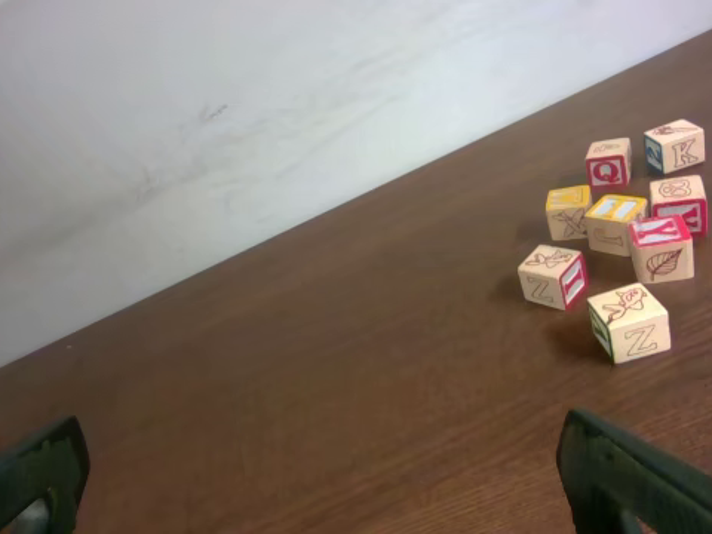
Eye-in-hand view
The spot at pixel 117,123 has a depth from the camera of 53.6cm.
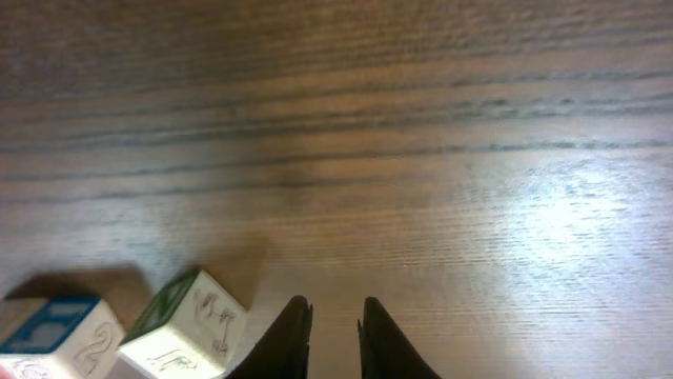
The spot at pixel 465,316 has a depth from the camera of 13.9cm.
